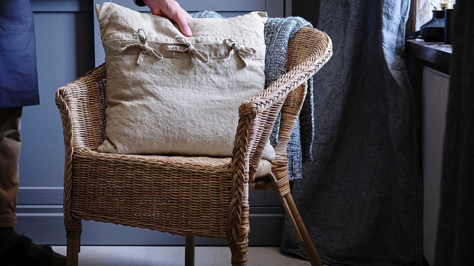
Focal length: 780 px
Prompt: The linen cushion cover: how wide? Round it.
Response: Approximately 0.5 meters

